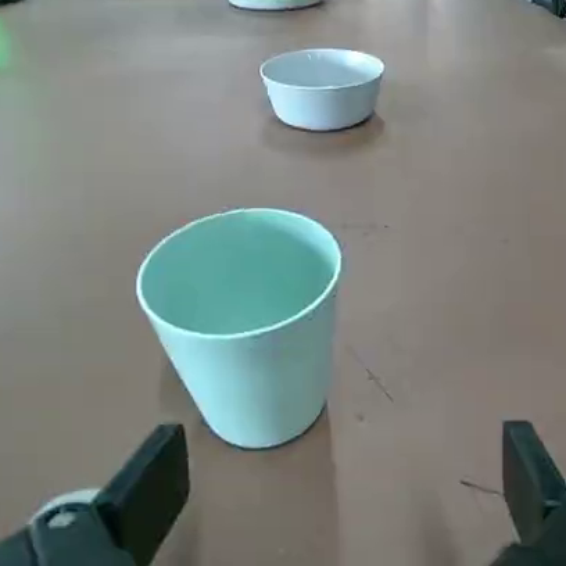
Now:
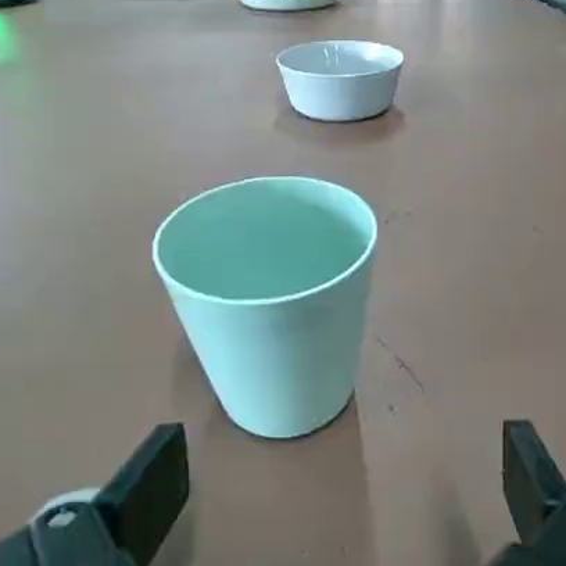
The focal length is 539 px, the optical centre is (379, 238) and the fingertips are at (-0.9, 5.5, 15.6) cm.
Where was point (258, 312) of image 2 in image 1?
[235, 346]
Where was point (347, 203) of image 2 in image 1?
[317, 235]
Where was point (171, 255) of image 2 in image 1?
[153, 290]
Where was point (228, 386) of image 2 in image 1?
[209, 406]
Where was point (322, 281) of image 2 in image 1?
[292, 313]
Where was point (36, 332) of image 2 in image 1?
[33, 345]
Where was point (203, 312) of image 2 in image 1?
[185, 346]
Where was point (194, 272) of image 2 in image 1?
[176, 303]
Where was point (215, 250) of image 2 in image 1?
[199, 279]
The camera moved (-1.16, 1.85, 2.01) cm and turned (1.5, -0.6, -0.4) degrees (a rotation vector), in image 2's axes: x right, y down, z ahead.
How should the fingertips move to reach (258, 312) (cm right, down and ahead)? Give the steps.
Match in image 1: (235, 346)
Lens distortion: small
Without the rotation = (235, 346) rotated by (-1.5, 0.6, 0.4) degrees = (239, 359)
Disparity in y = 359 - 312 = 47 px
Pixels from centre = 359 - 238 = 121 px
Depth = (focal length × move down - pixels from centre × move ahead) / disparity = (539 × 1.85 - 121 × 2.01) / 47 = (997.15 - 243.21) / 47 = 753.94 / 47 = 16.0 cm
Right of the camera = (x - centre x) × depth / focal length = (258 - 379) × 16.0 / 539 = -3.6 cm
Down from the camera = (y - centre y) × depth / focal length = (312 - 238) × 16.0 / 539 = 2.2 cm
From the fingertips = (right, down, depth) - fingertips = (-3.6, 2.2, 16.0) - (-0.9, 5.5, 15.6) = (-2.7, -3.3, 0.4) cm
Is that point where the fingertips would close? no
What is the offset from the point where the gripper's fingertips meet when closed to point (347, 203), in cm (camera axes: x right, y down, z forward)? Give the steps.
Match in image 1: (317, 235)
Lens distortion: small
Without the rotation = (317, 235) rotated by (-1.5, 0.6, 0.4) degrees = (323, 249)
Disparity in y = 249 - 203 = 46 px
Pixels from centre = 249 - 238 = 11 px
Depth = (focal length × move down - pixels from centre × move ahead) / disparity = (539 × 1.85 - 11 × 2.01) / 46 = (997.15 - 22.11) / 46 = 975.04 / 46 = 21.2 cm
Right of the camera = (x - centre x) × depth / focal length = (347 - 379) × 21.2 / 539 = -1.3 cm
Down from the camera = (y - centre y) × depth / focal length = (203 - 238) × 21.2 / 539 = -1.4 cm
From the fingertips = (right, down, depth) - fingertips = (-1.3, -1.4, 21.2) - (-0.9, 5.5, 15.6) = (-0.4, -6.9, 5.6) cm
Is that point where the fingertips would close? no
